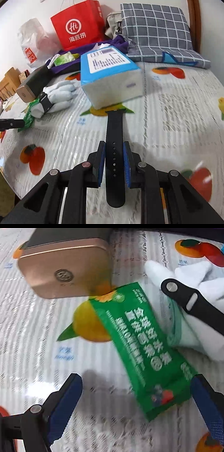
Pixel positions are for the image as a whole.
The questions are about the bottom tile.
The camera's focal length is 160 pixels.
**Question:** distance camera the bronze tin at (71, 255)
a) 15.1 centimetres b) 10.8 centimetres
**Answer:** b

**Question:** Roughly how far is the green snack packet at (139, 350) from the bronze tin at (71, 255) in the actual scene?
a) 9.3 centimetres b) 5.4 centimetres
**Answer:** a

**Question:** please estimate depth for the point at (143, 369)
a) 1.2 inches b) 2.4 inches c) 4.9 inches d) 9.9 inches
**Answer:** c

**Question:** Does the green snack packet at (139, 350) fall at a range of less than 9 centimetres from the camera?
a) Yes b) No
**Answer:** b

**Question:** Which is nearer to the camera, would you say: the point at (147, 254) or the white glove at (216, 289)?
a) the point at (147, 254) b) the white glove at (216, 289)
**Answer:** b

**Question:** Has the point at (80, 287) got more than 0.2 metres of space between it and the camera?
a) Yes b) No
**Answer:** b

